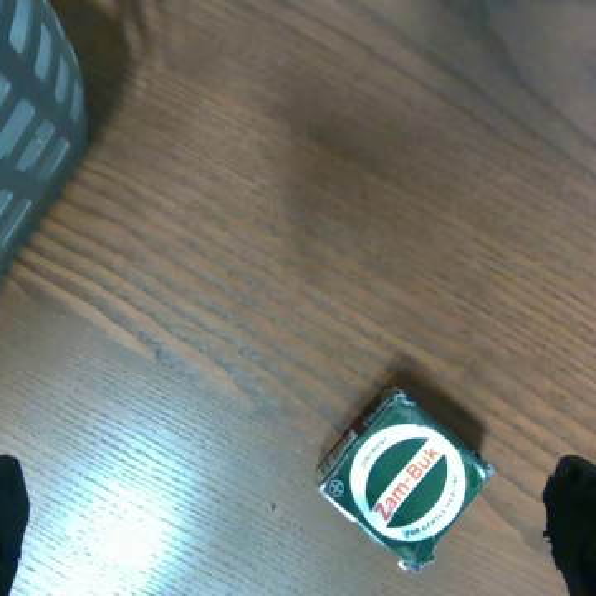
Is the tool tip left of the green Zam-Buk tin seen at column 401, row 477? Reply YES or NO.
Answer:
YES
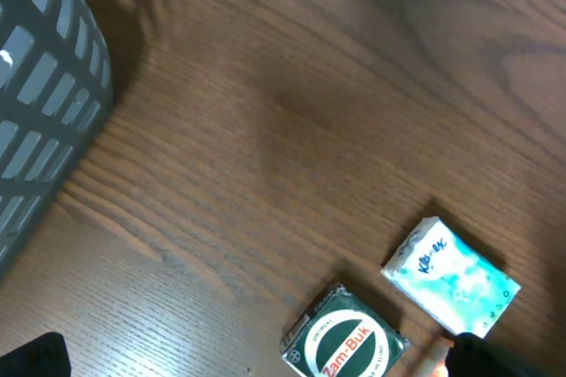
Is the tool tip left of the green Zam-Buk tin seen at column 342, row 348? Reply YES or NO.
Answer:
YES
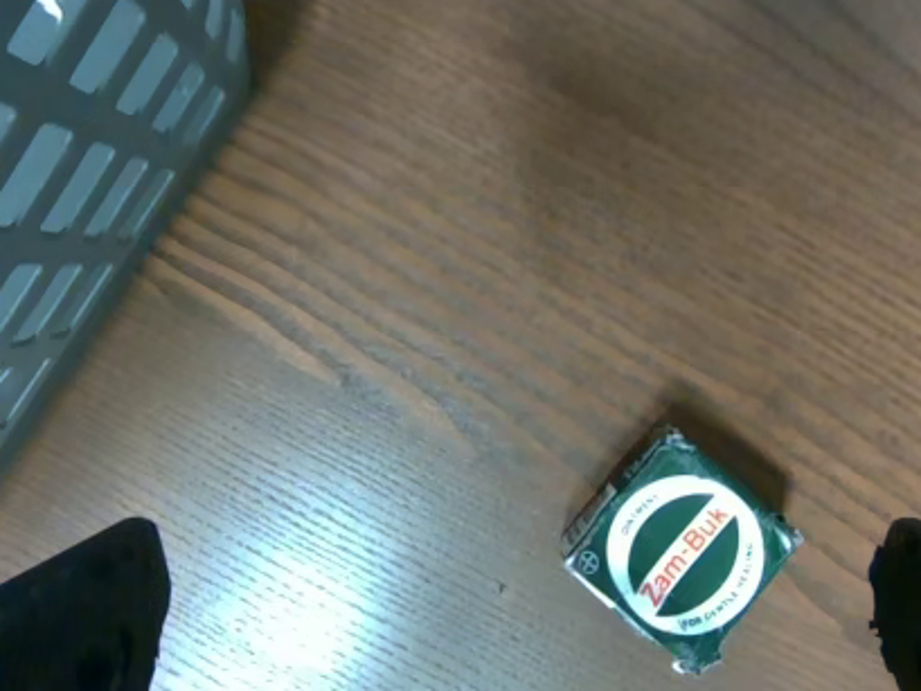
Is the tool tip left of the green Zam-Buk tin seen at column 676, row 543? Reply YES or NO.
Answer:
YES
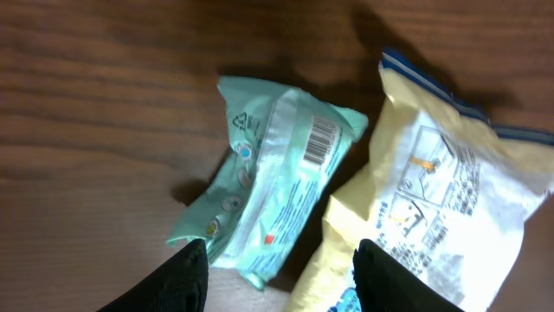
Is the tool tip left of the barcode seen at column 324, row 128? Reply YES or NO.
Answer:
YES
